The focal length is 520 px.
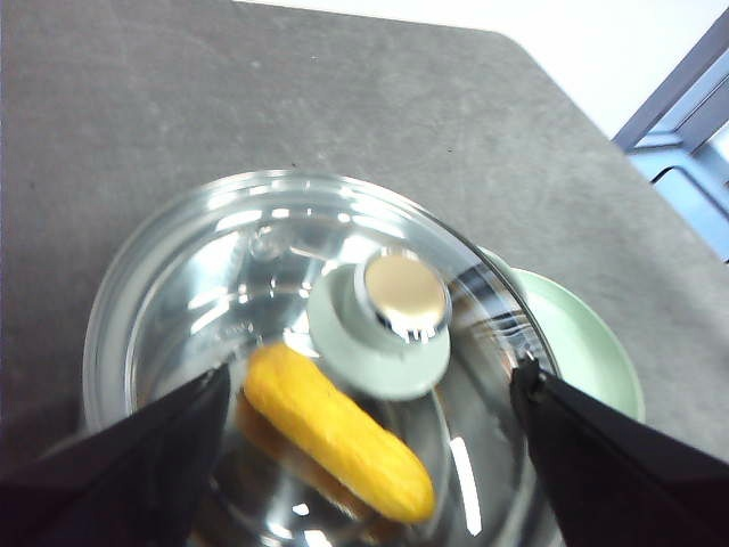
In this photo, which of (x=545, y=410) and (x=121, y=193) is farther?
(x=121, y=193)

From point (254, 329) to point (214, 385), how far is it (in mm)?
214

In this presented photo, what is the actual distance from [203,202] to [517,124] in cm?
63.5

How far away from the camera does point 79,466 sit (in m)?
0.082

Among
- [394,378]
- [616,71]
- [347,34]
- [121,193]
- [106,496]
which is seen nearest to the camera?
[106,496]

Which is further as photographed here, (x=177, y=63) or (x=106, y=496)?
(x=177, y=63)

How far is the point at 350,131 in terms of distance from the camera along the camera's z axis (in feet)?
2.004

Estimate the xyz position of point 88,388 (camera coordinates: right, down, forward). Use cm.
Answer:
(-11.0, 4.4, 20.1)

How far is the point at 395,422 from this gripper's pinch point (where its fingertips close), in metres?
0.215

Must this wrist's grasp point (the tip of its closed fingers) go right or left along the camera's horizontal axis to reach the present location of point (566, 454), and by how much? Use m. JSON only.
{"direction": "right", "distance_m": 0.038}

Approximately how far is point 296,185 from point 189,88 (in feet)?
1.000

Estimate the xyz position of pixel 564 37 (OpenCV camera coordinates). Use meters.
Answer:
(0.395, -0.490, 1.073)

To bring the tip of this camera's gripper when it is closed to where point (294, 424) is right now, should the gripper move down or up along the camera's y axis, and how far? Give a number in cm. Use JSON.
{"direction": "down", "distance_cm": 5.7}

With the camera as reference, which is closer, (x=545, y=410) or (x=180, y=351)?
(x=545, y=410)

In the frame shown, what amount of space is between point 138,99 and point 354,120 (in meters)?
0.241

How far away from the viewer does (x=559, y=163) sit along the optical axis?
77.4 cm

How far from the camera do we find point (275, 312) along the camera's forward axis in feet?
1.110

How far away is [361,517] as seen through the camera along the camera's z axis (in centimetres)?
29.9

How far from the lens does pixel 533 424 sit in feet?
0.386

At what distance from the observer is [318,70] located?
2.179 feet

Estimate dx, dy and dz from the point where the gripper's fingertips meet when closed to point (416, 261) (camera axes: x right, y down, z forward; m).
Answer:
(0.020, -0.033, 0.101)

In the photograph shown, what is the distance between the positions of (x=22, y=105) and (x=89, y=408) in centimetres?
37.4

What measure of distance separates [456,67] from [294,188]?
61.6cm

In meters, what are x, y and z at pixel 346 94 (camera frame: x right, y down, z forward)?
(-0.033, -0.229, 0.657)

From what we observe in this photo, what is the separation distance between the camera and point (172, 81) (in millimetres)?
540

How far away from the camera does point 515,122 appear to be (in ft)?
2.621

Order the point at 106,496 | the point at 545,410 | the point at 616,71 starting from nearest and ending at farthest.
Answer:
the point at 106,496 < the point at 545,410 < the point at 616,71
